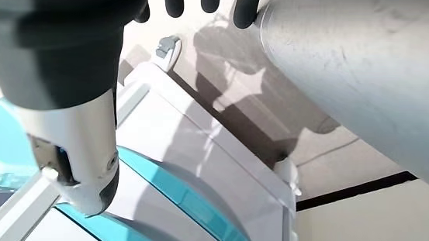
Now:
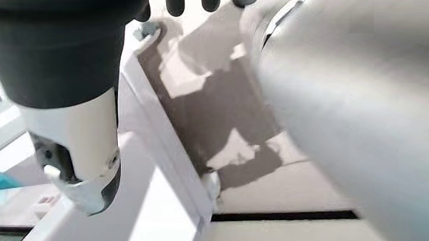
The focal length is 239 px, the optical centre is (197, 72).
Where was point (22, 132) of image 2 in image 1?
hidden
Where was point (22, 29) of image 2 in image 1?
on the gripper
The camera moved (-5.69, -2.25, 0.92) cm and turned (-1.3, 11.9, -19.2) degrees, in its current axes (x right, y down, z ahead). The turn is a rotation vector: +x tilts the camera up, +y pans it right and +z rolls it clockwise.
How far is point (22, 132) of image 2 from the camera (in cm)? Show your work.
In image 1: hidden, so can't triangulate
Estimated depth ≈ 35.7 cm
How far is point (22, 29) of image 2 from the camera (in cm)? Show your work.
In image 1: it moves with the camera, so can't triangulate
Estimated depth ≈ 4.1 cm
